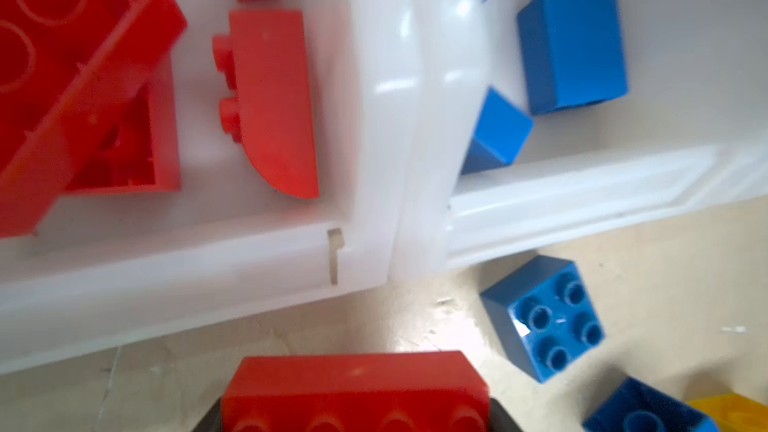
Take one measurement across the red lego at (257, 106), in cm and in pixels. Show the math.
Real span ≈ 2.4 cm
Endpoints: (219, 110), (310, 101)
Span in the image = sqrt((310 - 219)^2 + (110 - 101)^2) = 91 px
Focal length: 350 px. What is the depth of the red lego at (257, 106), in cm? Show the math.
Depth = focal length * real span / span in the image = 350 * 2.4 / 91 = 9.2 cm
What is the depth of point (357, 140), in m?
0.062
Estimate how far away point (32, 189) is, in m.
0.075
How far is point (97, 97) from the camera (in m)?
0.075
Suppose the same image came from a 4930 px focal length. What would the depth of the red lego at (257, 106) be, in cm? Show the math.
Depth = focal length * real span / span in the image = 4930 * 2.4 / 91 = 130.0 cm
